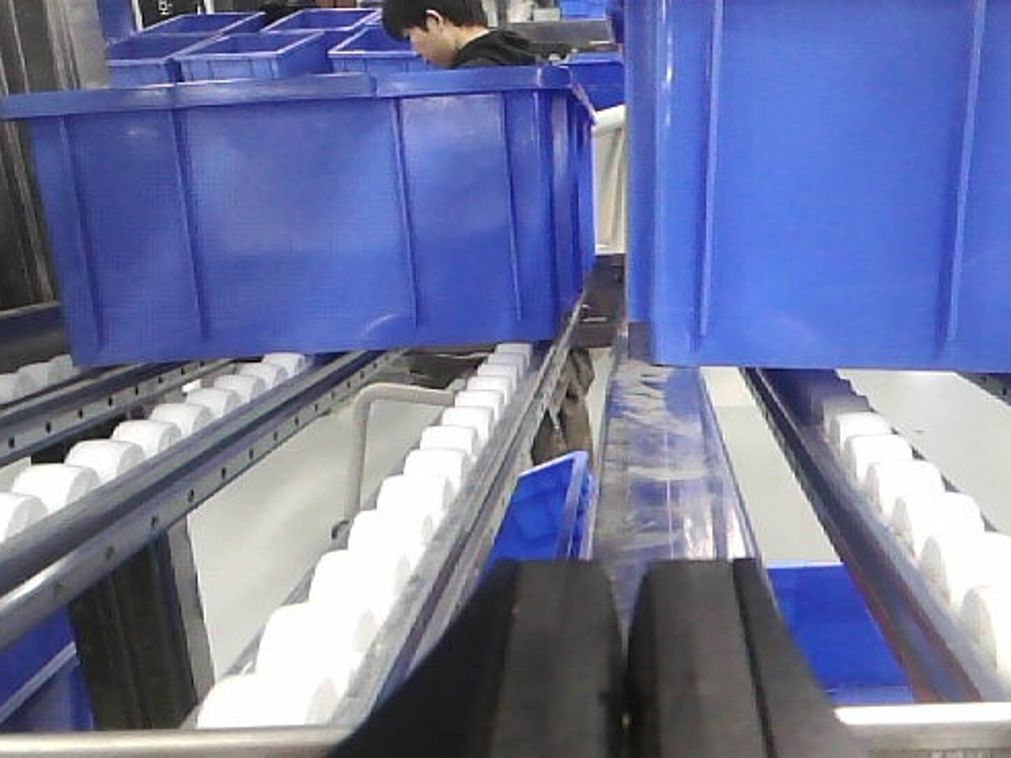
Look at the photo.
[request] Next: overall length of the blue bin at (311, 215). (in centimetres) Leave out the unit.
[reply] 36
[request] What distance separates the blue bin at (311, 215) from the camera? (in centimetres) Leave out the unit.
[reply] 63
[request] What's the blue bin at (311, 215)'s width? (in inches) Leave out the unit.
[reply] 7
